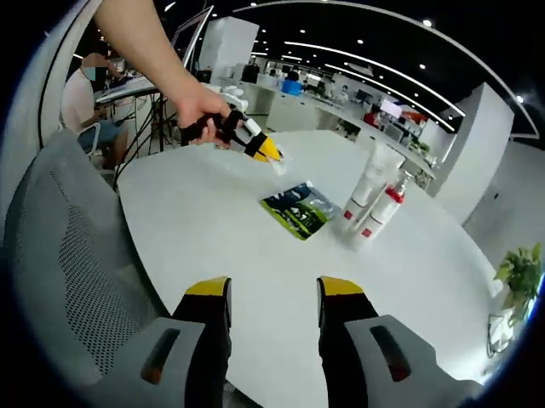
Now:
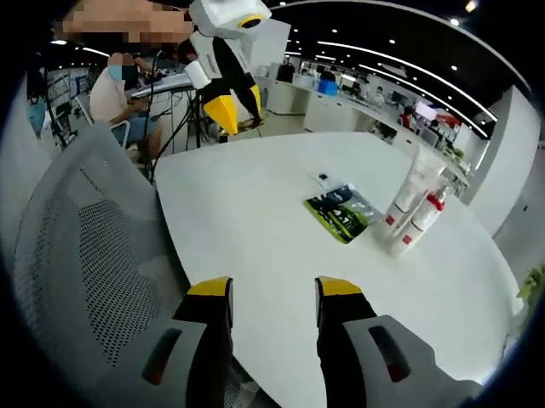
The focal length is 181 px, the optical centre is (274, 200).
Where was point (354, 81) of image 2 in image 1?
[319, 80]
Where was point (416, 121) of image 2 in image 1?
[381, 117]
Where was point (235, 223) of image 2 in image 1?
[194, 225]
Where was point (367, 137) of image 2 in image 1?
[329, 135]
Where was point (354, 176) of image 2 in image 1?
[314, 173]
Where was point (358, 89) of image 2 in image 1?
[322, 88]
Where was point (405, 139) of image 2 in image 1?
[369, 136]
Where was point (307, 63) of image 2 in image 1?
[273, 63]
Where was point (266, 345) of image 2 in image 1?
[233, 342]
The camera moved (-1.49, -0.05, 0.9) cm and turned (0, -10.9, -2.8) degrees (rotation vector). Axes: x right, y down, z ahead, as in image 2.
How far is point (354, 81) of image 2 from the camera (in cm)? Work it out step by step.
Same point in image 1: (319, 80)
Lens distortion: too large to triangulate
Estimated depth: about 417.2 cm
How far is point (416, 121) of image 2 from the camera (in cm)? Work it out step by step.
Same point in image 1: (381, 117)
Lens distortion: too large to triangulate
Estimated depth: about 299.9 cm
